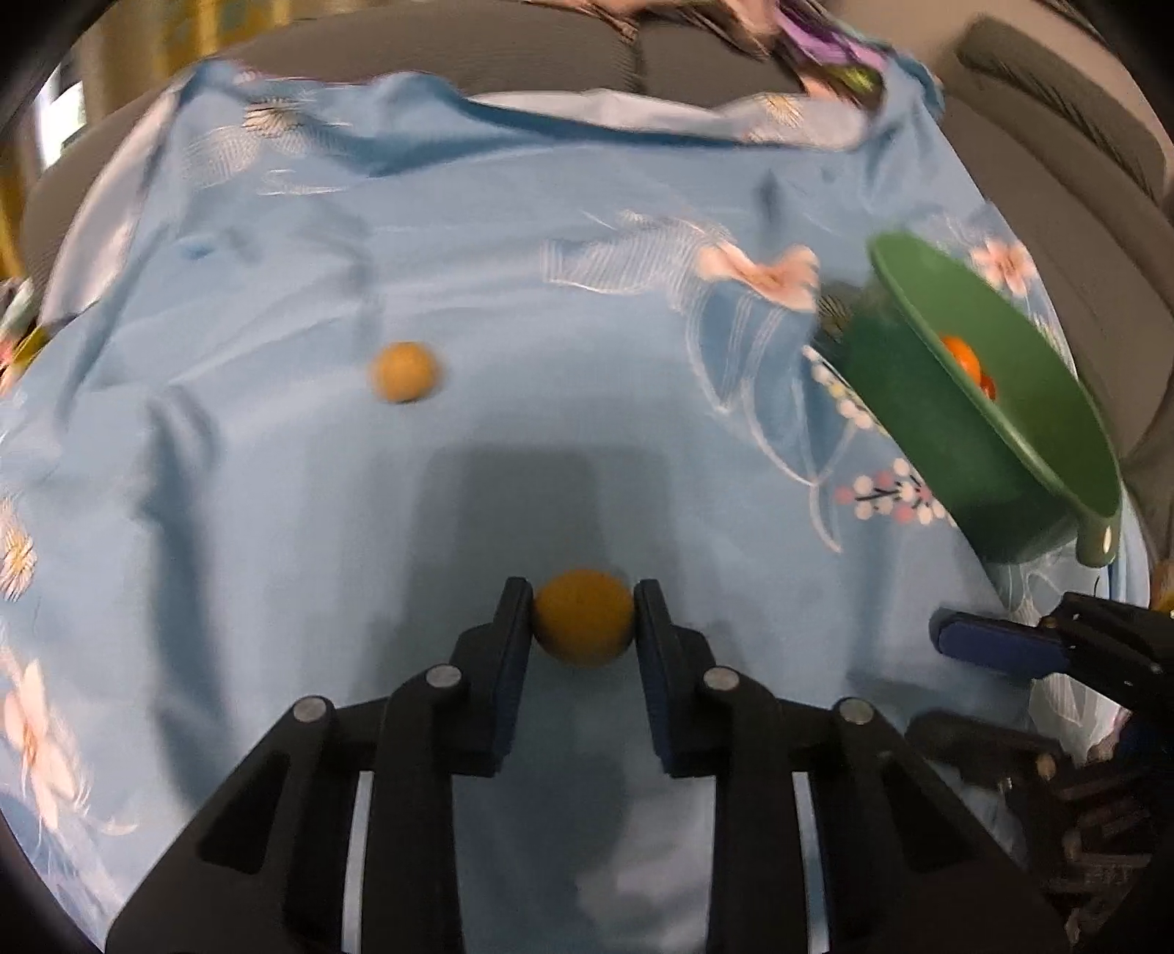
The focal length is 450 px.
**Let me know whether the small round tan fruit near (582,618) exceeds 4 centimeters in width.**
Nope.

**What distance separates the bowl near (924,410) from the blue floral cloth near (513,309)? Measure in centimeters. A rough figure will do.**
18 centimeters.

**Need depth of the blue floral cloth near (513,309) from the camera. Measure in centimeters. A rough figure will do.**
19 centimeters.

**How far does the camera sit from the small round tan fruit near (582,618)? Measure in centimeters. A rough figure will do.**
10 centimeters.

